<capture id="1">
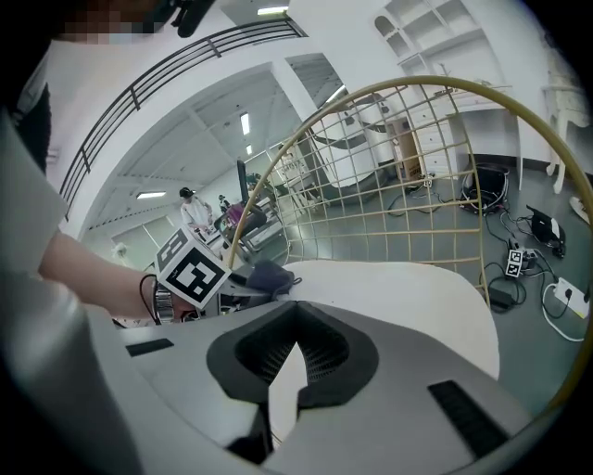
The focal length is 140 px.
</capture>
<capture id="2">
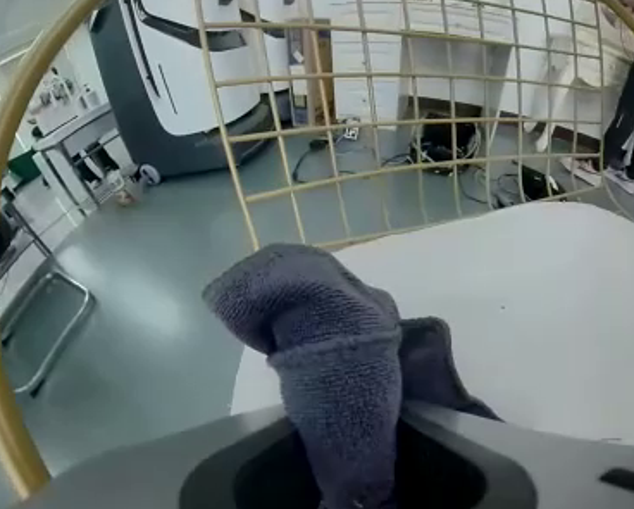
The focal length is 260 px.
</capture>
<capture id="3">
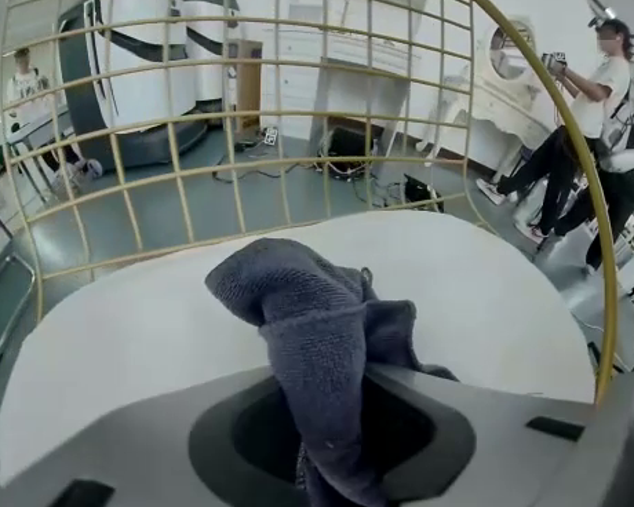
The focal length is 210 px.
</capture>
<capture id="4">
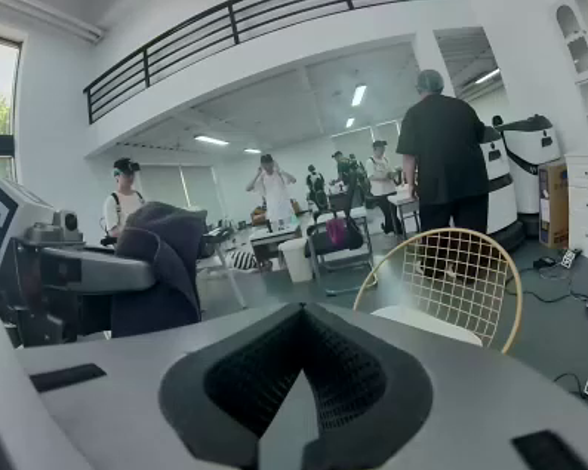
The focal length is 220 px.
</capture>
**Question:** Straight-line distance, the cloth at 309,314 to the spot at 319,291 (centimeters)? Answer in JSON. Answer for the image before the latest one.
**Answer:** {"answer_cm": 0.9}

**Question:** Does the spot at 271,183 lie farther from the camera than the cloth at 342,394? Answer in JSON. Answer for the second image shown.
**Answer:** {"answer": true}

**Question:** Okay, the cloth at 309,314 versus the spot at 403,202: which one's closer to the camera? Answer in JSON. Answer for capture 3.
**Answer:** {"answer": "cloth at 309,314"}

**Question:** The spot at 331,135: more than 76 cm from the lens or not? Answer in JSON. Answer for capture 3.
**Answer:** {"answer": true}

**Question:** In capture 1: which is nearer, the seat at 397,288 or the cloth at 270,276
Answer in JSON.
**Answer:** {"answer": "seat"}

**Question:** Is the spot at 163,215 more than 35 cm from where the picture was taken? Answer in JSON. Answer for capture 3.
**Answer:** {"answer": true}

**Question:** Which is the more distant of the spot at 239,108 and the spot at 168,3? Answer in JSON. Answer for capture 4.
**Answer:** {"answer": "spot at 239,108"}

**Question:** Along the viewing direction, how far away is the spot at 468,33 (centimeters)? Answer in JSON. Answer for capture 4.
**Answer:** {"answer_cm": 164.9}

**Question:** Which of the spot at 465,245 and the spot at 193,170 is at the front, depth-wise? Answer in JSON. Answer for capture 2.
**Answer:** {"answer": "spot at 465,245"}

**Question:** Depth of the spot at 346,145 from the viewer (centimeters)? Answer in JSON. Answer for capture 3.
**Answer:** {"answer_cm": 130.5}

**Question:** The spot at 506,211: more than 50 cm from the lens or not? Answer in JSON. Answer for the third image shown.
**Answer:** {"answer": true}

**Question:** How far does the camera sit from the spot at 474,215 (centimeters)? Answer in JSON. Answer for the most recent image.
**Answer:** {"answer_cm": 128.4}

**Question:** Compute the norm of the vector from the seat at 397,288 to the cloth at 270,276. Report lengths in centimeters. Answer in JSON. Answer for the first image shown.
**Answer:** {"answer_cm": 22.4}

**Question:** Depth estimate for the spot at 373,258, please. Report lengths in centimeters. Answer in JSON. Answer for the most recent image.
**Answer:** {"answer_cm": 246.9}

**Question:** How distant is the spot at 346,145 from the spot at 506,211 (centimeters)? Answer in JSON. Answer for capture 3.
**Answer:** {"answer_cm": 139.0}

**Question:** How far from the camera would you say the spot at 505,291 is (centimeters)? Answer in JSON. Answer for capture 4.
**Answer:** {"answer_cm": 115.8}

